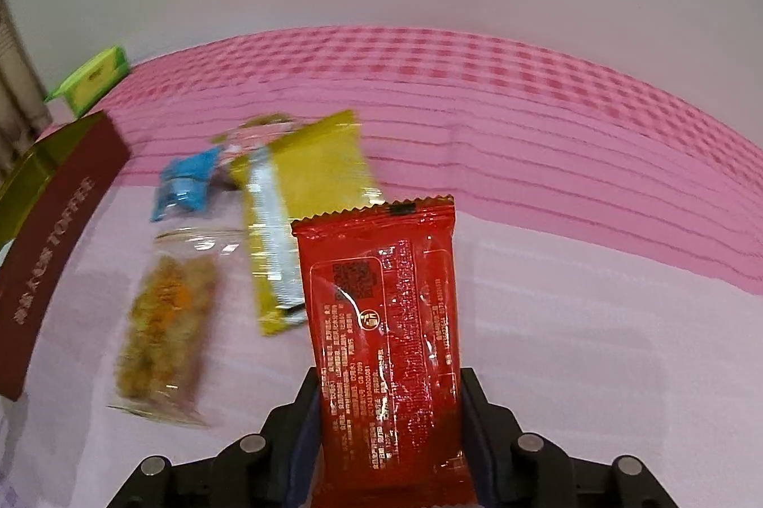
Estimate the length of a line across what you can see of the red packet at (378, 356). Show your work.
True size: about 4.6 cm
Edge pixels: (316, 361), (457, 351)
Apparent size = sqrt((457 - 316)^2 + (361 - 351)^2) = 141 px
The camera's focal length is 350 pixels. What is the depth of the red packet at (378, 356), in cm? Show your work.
Distance = focal length * true size / apparent size = 350 * 4.6 / 141 = 11.4 cm
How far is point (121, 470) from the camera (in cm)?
10.8
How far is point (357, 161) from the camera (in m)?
0.155
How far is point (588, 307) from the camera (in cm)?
13.8
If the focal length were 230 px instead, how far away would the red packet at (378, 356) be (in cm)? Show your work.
Distance = focal length * true size / apparent size = 230 * 4.6 / 141 = 7.5 cm
